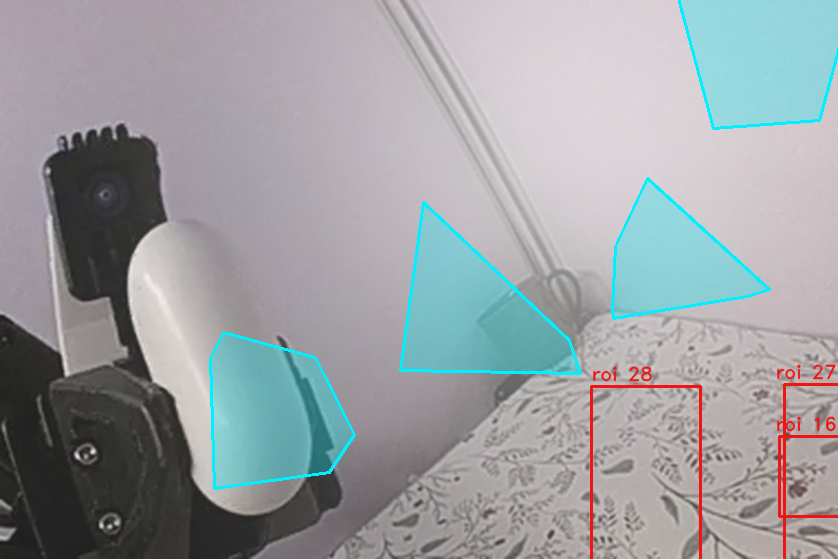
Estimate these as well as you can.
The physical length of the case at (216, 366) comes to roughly 0.07 m.
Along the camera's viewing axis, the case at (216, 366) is 0.15 m out.
